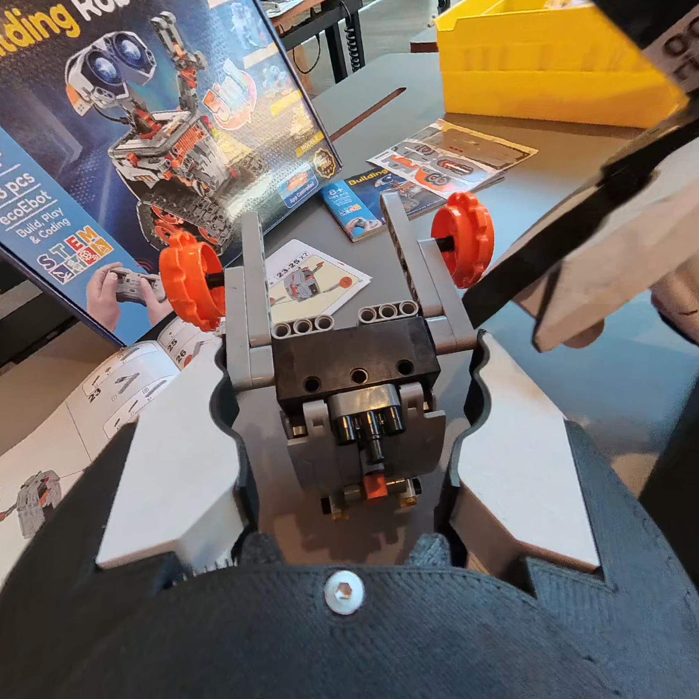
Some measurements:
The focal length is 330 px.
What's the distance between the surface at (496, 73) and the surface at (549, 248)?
40.9 cm
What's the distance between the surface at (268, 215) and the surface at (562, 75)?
36.4 cm
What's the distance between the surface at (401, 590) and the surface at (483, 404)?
5.5 cm
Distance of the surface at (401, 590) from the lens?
4.9 cm
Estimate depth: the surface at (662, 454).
18.1 cm
